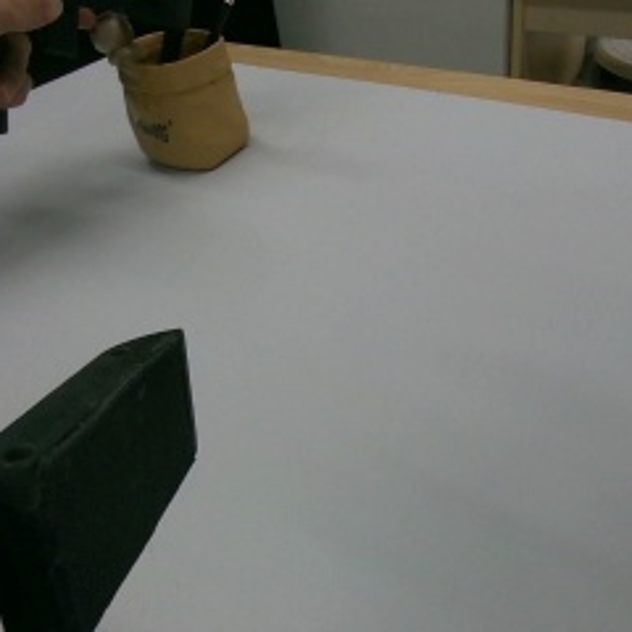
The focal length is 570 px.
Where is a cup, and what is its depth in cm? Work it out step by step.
Position in the image: (185, 111)
Opposite edges: (130, 116), (236, 85)
Size in the image = √((236 - 130)² + (116 - 85)²) = 110 px
True size ≈ 7.6 cm
Distance = focal length · true size / size in the image = 570 · 7.6 / 110 = 39.4 cm
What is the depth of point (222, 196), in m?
0.384
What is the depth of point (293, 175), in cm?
39.8
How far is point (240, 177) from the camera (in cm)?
40.0
